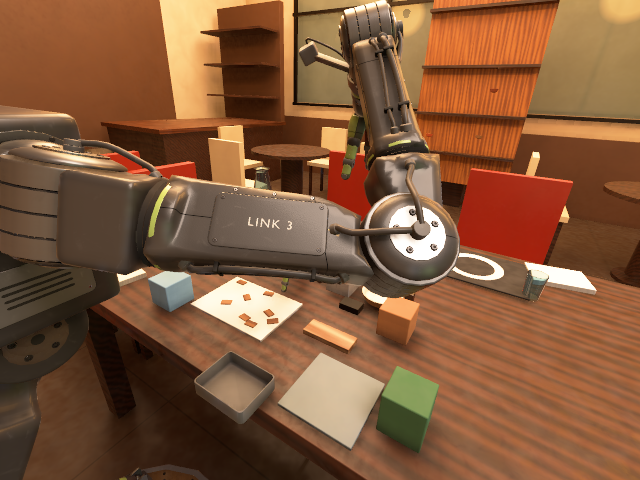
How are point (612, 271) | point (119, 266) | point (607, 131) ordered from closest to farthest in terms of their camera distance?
point (119, 266) → point (612, 271) → point (607, 131)

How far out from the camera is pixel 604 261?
3019 millimetres

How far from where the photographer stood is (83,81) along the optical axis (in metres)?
3.95

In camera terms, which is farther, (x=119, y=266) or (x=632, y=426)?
(x=632, y=426)

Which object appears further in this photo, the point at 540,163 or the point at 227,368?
the point at 540,163

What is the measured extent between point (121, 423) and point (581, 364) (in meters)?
1.70

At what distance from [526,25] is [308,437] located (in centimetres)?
421.2

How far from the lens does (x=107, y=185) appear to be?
9.59 inches

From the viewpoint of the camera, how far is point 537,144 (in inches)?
162.28

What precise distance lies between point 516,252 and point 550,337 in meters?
1.06

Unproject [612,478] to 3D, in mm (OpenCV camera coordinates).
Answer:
(478, 389, 510)

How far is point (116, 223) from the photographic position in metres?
0.25

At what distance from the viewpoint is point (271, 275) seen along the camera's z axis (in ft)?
0.91

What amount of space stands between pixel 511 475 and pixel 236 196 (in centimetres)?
61.6

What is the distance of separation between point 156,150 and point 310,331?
371.9 centimetres

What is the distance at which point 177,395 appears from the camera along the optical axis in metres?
1.51

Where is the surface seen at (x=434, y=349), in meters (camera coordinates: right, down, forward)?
(0.279, 0.267, 0.762)

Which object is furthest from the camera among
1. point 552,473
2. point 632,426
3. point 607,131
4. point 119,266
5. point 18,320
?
point 607,131

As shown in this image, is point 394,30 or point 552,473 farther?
point 552,473

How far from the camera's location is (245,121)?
5.00 meters

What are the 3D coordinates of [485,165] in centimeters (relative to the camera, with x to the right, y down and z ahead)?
(200.3, -90.2, 378.3)

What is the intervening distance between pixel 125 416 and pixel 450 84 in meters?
4.24

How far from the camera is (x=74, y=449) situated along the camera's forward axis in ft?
4.17
